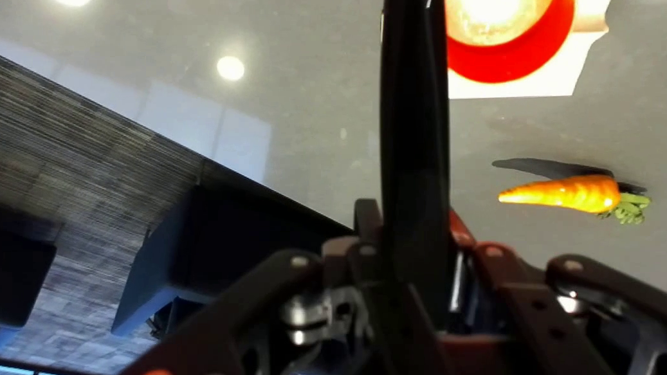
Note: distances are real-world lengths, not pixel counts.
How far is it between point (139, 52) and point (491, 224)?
461 mm

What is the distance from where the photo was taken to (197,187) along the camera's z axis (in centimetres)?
206.5

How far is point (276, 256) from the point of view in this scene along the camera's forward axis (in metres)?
0.121

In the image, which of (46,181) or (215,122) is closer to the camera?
(215,122)

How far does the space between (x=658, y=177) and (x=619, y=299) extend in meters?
0.498

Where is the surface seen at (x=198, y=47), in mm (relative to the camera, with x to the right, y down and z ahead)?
(-116, -120, 402)

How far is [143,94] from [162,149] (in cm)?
166.2

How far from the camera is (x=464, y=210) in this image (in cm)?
59.6

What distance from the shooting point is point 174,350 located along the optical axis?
0.290 feet

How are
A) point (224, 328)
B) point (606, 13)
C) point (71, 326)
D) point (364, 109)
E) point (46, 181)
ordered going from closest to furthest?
point (224, 328) → point (606, 13) → point (364, 109) → point (46, 181) → point (71, 326)

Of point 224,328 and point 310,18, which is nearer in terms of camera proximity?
point 224,328

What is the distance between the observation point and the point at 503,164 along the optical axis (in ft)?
1.687

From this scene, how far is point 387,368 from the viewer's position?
7.8 centimetres

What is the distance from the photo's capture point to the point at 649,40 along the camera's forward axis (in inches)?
14.64

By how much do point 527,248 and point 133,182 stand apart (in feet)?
6.608

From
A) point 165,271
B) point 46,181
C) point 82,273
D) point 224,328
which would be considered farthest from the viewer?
point 82,273

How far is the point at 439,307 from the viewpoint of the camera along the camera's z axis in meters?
0.138

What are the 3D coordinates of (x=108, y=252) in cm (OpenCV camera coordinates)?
(-143.8, 41.5, 298.3)

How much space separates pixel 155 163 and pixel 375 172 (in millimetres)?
1786

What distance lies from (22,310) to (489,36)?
9.091 ft

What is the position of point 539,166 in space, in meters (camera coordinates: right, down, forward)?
(0.222, -0.022, 0.514)

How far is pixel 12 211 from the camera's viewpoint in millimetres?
2597

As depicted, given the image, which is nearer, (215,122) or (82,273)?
(215,122)
